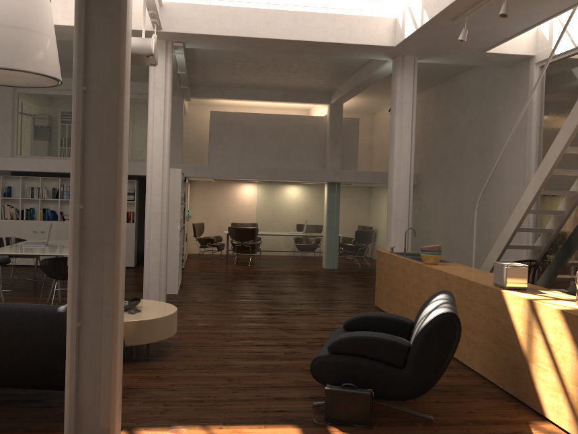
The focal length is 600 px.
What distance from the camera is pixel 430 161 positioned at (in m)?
16.5

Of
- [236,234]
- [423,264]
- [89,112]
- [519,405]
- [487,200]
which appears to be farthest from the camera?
[236,234]

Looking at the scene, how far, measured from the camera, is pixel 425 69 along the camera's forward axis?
1433 centimetres

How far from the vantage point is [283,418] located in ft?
19.4

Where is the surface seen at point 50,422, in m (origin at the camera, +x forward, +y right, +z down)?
(5.61, -2.25, 1.93)

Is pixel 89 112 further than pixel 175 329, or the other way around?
pixel 175 329

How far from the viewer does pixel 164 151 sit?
11.1 metres

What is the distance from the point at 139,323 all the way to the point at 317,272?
1024cm

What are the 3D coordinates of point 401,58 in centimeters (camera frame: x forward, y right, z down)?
(1165, 220, -309)

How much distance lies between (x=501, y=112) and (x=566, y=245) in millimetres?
3506

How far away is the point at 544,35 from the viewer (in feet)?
36.0

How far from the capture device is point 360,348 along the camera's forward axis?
19.9ft

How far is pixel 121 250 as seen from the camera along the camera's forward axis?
4928 millimetres

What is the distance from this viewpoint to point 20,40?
24.1ft

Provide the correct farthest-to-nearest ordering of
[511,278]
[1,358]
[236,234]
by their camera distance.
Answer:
[236,234] → [511,278] → [1,358]

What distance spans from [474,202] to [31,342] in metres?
10.8

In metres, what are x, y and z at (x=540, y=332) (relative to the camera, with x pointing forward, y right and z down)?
(6.30, 2.62, 1.20)

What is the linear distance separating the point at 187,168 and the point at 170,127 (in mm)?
5407

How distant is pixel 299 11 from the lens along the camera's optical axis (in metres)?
10.6

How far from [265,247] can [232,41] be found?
302 inches

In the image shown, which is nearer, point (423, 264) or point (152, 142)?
point (423, 264)

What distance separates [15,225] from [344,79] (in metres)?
9.86
